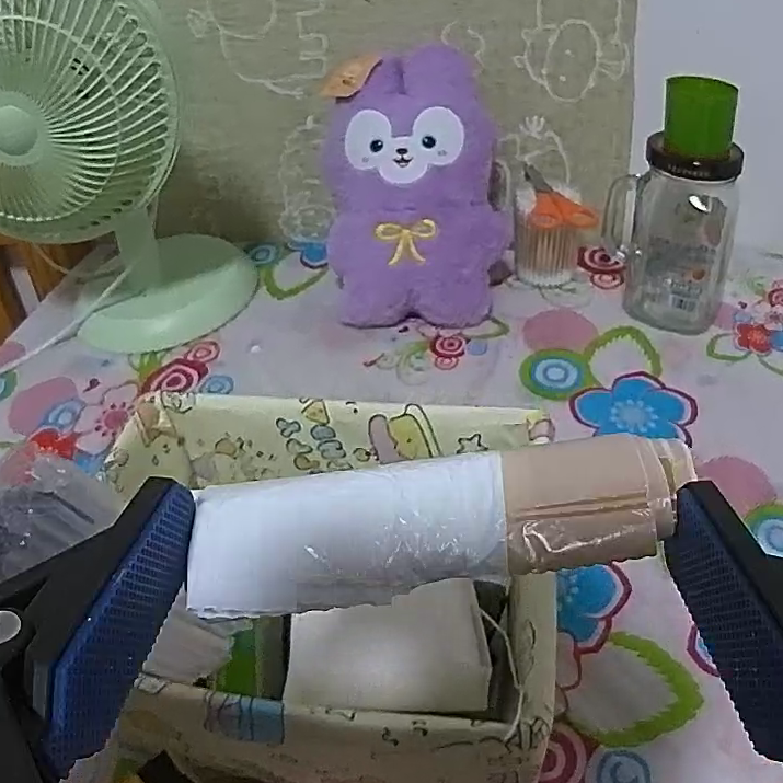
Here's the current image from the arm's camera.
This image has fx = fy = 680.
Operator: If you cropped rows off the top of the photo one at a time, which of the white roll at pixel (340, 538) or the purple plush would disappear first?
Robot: The purple plush.
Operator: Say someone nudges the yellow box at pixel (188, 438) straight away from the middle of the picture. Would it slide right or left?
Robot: Left.
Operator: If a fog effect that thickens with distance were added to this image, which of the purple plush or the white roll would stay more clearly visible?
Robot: The white roll.
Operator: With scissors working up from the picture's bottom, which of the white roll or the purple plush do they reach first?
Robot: The white roll.
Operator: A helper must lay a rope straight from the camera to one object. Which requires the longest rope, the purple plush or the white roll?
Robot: The purple plush.
